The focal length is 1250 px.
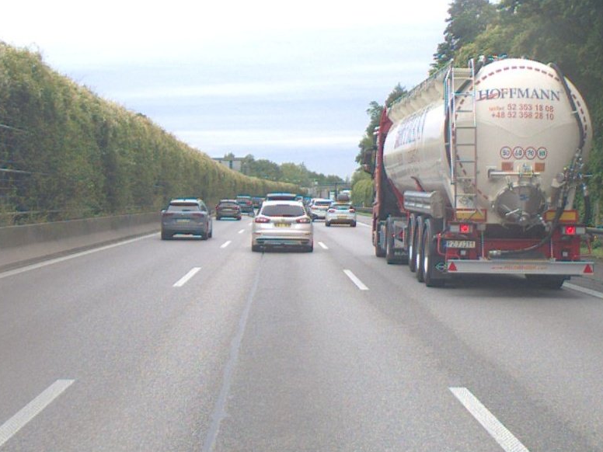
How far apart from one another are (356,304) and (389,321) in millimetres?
2698

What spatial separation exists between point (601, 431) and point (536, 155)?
11.1 m

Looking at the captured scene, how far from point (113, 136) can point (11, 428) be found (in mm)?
37011

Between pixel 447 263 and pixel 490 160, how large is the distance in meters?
2.46

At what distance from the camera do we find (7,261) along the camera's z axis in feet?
86.6

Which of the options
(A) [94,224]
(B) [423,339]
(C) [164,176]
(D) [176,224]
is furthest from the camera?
(C) [164,176]

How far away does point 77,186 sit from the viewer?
3916cm

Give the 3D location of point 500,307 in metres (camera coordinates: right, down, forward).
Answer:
(2.85, 1.12, 18.02)

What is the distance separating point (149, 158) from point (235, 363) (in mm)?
47360

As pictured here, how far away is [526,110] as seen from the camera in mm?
19216

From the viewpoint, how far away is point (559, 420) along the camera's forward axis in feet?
28.8

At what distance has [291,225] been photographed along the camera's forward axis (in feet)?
116

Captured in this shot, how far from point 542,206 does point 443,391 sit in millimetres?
9589

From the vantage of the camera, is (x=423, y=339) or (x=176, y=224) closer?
(x=423, y=339)

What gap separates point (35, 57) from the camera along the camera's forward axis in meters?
32.8

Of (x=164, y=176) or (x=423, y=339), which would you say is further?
(x=164, y=176)

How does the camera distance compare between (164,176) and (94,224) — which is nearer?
(94,224)

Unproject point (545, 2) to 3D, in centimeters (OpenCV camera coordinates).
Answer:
(774, -675, 3949)

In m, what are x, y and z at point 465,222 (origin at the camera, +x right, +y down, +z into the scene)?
(2.58, -0.05, 19.70)

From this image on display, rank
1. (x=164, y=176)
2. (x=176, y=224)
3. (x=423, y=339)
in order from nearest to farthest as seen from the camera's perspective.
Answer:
(x=423, y=339) → (x=176, y=224) → (x=164, y=176)

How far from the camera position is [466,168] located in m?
19.1

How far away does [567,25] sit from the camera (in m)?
41.7

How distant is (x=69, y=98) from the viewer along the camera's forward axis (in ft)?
119
